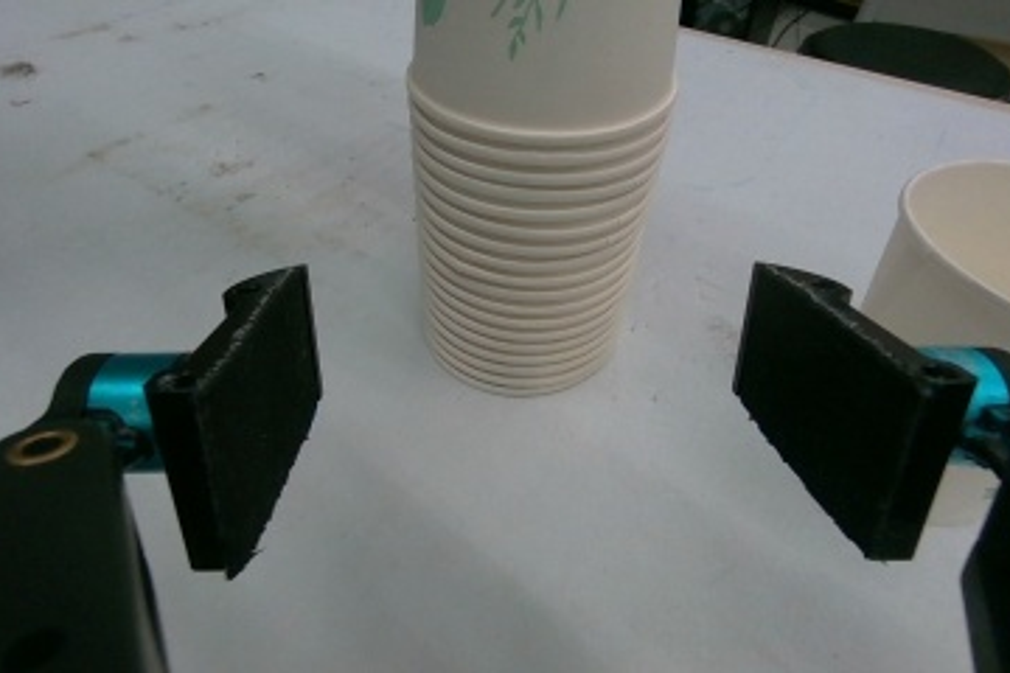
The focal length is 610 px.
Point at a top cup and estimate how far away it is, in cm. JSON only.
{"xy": [556, 65], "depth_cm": 13.2}
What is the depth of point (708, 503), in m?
0.18
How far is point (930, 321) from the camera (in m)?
0.14
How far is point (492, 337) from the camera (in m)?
0.19
